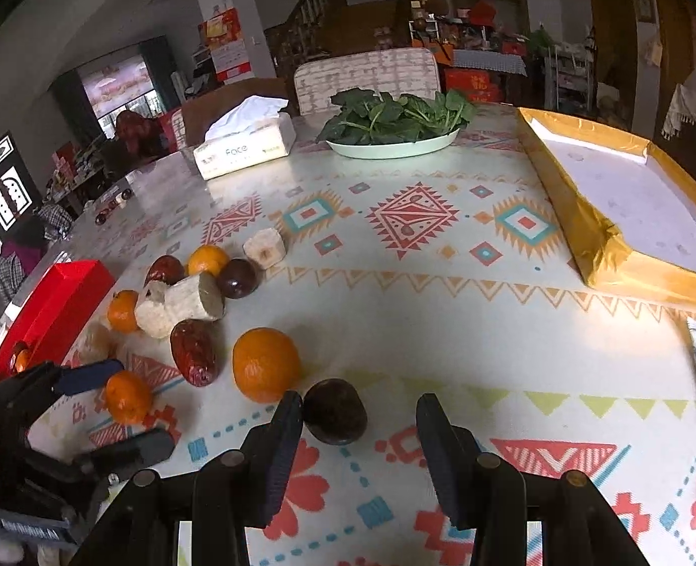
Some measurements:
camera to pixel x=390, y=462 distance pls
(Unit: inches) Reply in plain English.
Its depth is about 4.4in.

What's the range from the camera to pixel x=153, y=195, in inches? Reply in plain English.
That's 19.0in.

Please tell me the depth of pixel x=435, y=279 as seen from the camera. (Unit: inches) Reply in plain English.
It's 7.2in away.

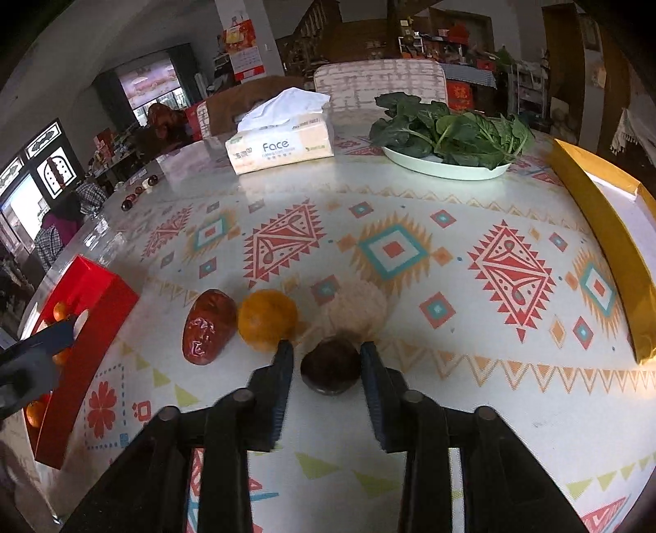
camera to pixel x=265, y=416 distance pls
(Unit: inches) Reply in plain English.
Its depth is about 2.7in.

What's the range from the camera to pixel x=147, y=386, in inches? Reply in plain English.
That's 5.5in.

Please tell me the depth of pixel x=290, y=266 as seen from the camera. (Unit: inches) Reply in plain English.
It's 7.2in away.

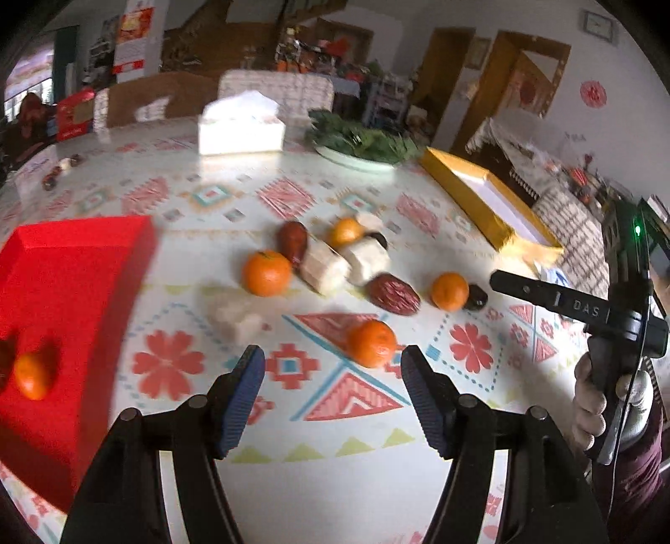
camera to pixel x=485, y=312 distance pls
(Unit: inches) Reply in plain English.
Its depth is about 9.5in.

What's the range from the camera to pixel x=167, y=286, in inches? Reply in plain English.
That's 6.9in.

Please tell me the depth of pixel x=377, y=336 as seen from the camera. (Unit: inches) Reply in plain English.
It's 6.3in away.

